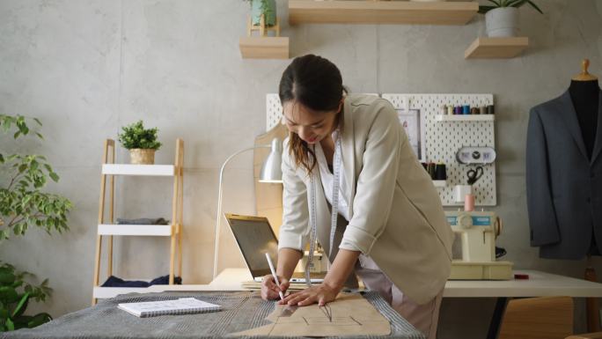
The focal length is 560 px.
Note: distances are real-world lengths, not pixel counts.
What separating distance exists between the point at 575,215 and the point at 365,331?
2126 mm

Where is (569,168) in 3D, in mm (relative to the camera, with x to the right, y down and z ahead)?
(1337, -4, 2773)

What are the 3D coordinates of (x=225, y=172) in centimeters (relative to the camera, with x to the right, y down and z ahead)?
(-42, 1, 311)

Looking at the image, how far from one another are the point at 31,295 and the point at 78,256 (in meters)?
0.35

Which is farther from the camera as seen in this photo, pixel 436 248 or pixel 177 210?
pixel 177 210

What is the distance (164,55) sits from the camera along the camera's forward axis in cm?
317

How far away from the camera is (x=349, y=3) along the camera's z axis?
2992 millimetres

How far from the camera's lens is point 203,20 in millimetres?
3191

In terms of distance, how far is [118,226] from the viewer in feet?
9.20

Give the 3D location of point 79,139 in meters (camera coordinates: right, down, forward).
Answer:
(-1.24, -0.17, 3.12)

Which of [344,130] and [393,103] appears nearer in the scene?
[344,130]

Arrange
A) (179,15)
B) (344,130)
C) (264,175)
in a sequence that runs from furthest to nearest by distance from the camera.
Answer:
(179,15)
(264,175)
(344,130)

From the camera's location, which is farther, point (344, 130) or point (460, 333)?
point (460, 333)

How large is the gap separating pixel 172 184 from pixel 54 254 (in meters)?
0.75

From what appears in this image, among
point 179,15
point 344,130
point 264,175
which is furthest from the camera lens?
point 179,15

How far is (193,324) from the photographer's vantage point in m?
1.05

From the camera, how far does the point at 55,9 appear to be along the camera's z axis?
10.4ft

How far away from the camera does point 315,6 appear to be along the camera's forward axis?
2.98 metres

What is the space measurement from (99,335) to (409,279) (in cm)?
92

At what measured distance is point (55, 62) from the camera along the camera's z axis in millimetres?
3154

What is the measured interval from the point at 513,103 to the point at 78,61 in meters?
2.49

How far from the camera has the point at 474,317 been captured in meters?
3.08

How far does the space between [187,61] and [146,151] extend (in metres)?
0.61
